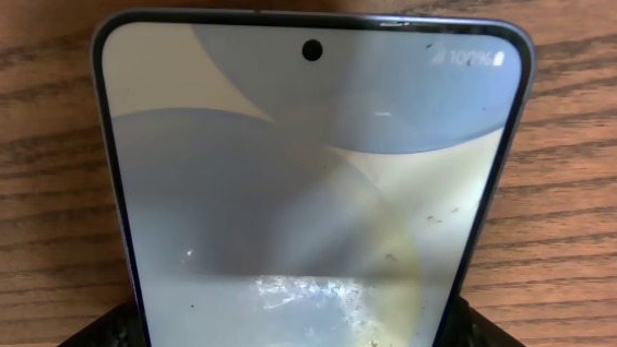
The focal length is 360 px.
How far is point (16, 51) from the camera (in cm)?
6.7
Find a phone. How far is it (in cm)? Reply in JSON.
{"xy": [309, 129], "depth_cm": 6.2}
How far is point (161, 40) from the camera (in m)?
0.056
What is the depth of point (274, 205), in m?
0.070
